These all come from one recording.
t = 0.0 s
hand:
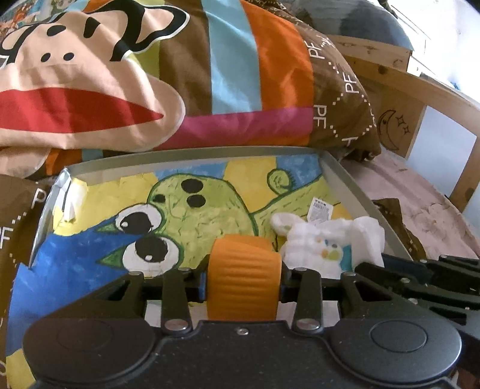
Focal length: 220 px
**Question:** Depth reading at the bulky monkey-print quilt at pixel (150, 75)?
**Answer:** Somewhere near 0.215 m.

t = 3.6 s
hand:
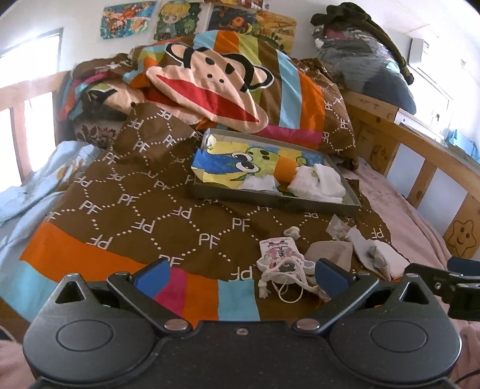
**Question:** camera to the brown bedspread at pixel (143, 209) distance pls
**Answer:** Depth: 0.342 m.

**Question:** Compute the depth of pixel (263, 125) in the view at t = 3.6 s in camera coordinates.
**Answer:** Its depth is about 0.596 m.

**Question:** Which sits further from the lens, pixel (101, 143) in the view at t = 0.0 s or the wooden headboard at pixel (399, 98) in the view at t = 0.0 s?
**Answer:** That would be the wooden headboard at pixel (399, 98) in the view at t = 0.0 s.

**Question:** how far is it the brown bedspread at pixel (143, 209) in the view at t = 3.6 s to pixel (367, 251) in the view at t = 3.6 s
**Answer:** roughly 0.386 m

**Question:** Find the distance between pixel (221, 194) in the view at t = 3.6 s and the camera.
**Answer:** 0.405 m, roughly.

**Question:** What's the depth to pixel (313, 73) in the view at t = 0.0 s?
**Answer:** Maybe 0.256 m.

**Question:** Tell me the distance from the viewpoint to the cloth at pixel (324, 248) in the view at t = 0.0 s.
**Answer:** About 0.168 m from the camera.

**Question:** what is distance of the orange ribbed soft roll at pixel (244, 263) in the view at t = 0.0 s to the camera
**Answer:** Its depth is about 0.105 m.

